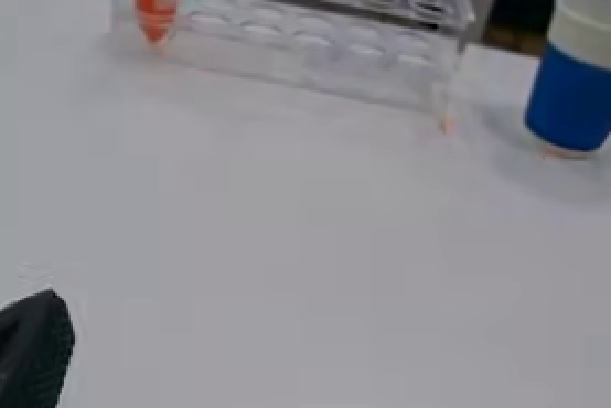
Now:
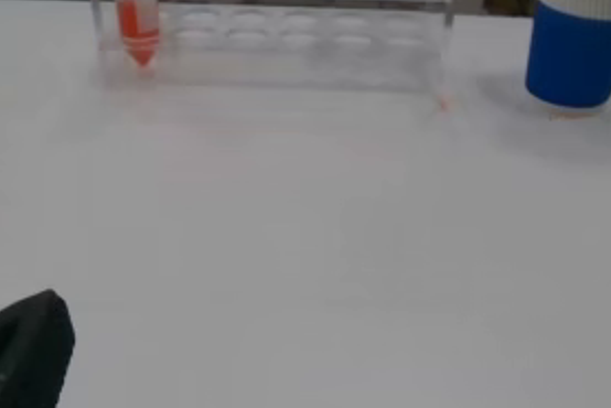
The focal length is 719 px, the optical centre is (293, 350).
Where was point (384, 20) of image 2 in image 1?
[396, 36]
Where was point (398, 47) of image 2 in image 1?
[407, 64]
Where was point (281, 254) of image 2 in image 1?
[274, 249]
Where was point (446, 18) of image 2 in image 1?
[459, 44]
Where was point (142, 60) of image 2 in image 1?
[153, 37]
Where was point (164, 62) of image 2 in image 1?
[175, 43]
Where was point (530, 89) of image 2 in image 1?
[528, 124]
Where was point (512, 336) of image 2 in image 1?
[490, 358]
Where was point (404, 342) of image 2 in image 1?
[386, 351]
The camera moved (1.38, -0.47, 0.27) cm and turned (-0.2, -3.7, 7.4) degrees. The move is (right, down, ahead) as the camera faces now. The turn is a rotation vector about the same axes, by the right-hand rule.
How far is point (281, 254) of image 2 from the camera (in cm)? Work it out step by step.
In image 1: (274, 249)
Lens distortion: small
Without the rotation = (274, 249) rotated by (0.2, 3.7, -7.4) degrees = (307, 247)
Disparity in x = 307 − 281 = 26 px
Pixels from centre = 307 − 293 = 14 px
Depth = (focal length × move right − pixels from centre × move ahead) ÷ disparity = (719 × 1.38 − 14 × 0.27) ÷ 26 = (992.22 − 3.78) ÷ 26 = 988.44 ÷ 26 = 38.0 cm
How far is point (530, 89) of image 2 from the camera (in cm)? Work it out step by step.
In image 1: (528, 124)
Lens distortion: small
Without the rotation = (528, 124) rotated by (0.2, 3.7, -7.4) degrees = (548, 84)
Disparity in x = 548 − 530 = 18 px
Pixels from centre = 548 − 293 = 255 px
Depth = (focal length × move right − pixels from centre × move ahead) ÷ disparity = (719 × 1.38 − 255 × 0.27) ÷ 18 = (992.22 − 68.85) ÷ 18 = 923.37 ÷ 18 = 51.3 cm
